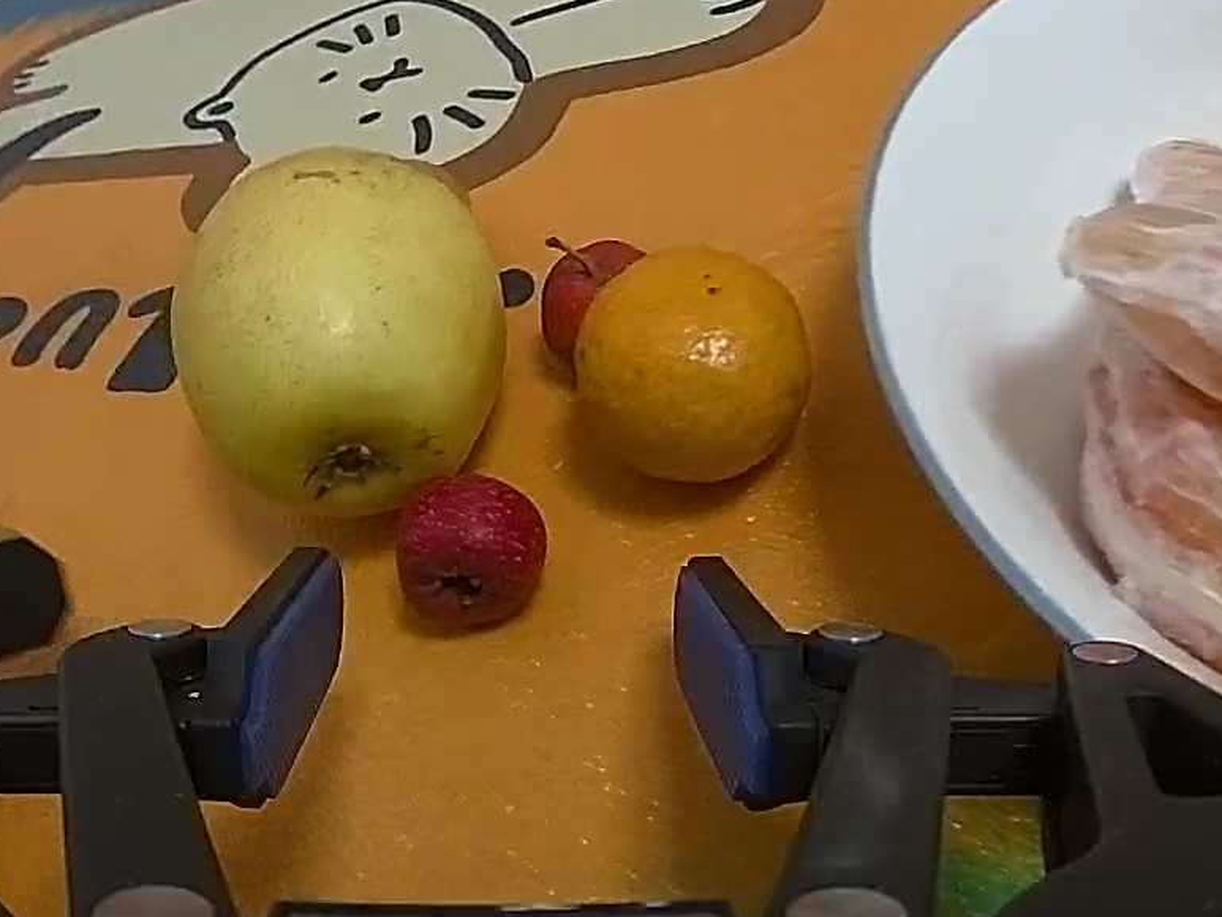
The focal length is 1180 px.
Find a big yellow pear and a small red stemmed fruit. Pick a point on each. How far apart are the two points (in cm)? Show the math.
Big yellow pear: at (332, 302), depth ≈ 18.7 cm
Small red stemmed fruit: at (473, 546), depth ≈ 18.1 cm
Difference across the image ≈ 4.4 cm
Depth difference = 18.7 − 18.1 = 0.6 cm
Total distance = √(difference across the image² + depth difference²) = √(4.4² + 0.6²) = 4.4 cm
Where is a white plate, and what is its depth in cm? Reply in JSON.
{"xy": [1142, 38], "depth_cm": 20.8}
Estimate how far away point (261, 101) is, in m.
0.369
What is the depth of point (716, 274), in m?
0.190
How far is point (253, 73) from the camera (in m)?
0.388
